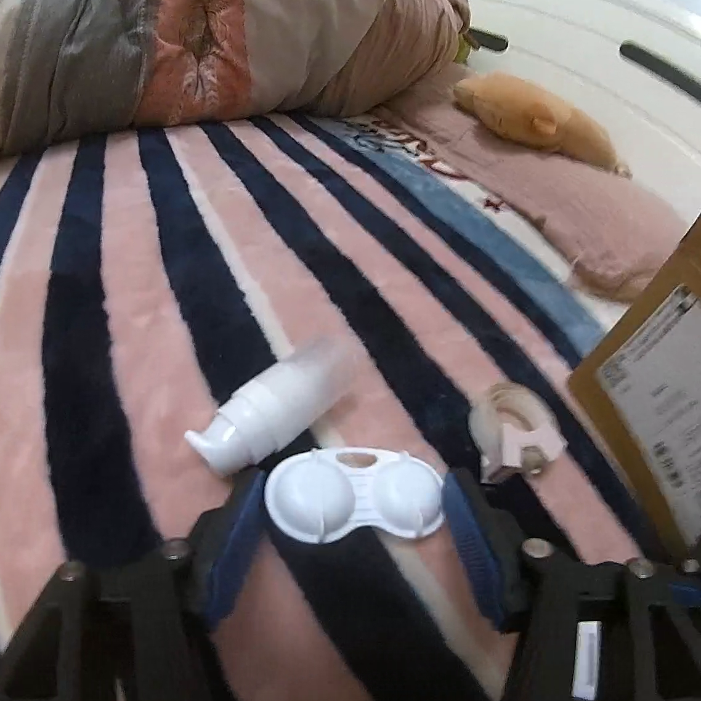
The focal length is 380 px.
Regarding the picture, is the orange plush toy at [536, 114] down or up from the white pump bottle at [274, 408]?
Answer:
up
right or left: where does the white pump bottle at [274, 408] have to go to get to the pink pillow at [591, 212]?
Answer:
right
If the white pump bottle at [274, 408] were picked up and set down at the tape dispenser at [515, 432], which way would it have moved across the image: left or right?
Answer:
right
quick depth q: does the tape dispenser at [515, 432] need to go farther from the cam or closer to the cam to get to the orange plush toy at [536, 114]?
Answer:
farther
